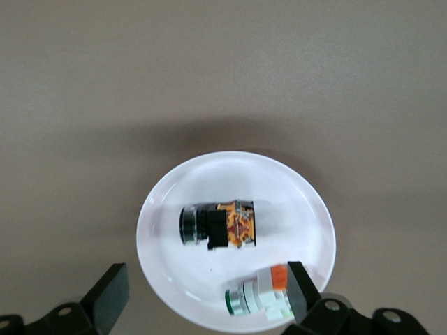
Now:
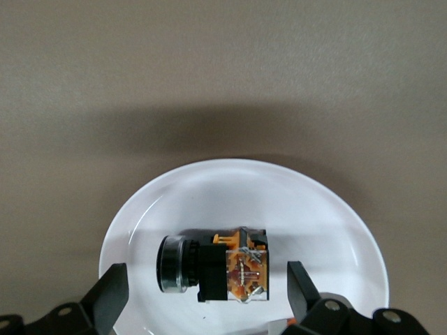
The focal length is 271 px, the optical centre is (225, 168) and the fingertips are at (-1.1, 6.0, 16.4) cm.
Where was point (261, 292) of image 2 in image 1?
[250, 242]
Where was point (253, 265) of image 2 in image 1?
[244, 222]
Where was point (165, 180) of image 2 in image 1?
[181, 168]
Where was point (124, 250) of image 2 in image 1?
[153, 221]
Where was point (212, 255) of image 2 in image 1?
[217, 217]
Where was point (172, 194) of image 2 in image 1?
[187, 178]
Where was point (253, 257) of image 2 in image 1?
[244, 216]
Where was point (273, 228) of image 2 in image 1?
[258, 200]
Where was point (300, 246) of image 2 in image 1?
[277, 211]
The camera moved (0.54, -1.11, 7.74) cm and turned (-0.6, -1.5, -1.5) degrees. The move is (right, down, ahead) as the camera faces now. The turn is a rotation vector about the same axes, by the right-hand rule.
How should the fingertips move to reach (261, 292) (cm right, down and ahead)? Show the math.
Match in image 1: (250, 242)
Lens distortion: small
With the camera's turn undone = (250, 242) rotated by (0.6, 1.5, 1.5) degrees = (255, 240)
Disparity in y = 240 - 292 = -52 px
Pixels from centre = 240 - 168 = 72 px
Depth = (focal length · move down - pixels from centre · move ahead) / disparity = (271 · (-1.11) - 72 · 7.74) / (-52) = (-300.81 - 557.28) / (-52) = -858.09 / (-52) = 16.5 cm
Right of the camera = (x - centre x) · depth / focal length = (261 - 225) · 16.5 / 271 = 2.2 cm
Down from the camera = (y - centre y) · depth / focal length = (292 - 168) · 16.5 / 271 = 7.5 cm
From the fingertips = (right, down, depth) - fingertips = (2.2, 7.5, 16.5) - (-1.1, 6.0, 16.4) = (3.3, 1.5, 0.1) cm
Is that point where the fingertips would close? maybe
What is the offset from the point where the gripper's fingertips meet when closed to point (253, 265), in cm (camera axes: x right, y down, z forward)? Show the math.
Match in image 1: (244, 222)
Lens distortion: small
With the camera's turn undone = (244, 222) rotated by (0.6, 1.5, 1.5) degrees = (250, 220)
Disparity in y = 220 - 265 = -45 px
Pixels from centre = 220 - 168 = 52 px
Depth = (focal length · move down - pixels from centre · move ahead) / disparity = (271 · (-1.11) - 52 · 7.74) / (-45) = (-300.81 - 402.48) / (-45) = -703.29 / (-45) = 15.6 cm
Right of the camera = (x - centre x) · depth / focal length = (253 - 225) · 15.6 / 271 = 1.6 cm
Down from the camera = (y - centre y) · depth / focal length = (265 - 168) · 15.6 / 271 = 5.6 cm
From the fingertips = (right, down, depth) - fingertips = (1.6, 5.6, 15.6) - (-1.1, 6.0, 16.4) = (2.7, -0.4, -0.8) cm
Is that point where the fingertips would close? maybe
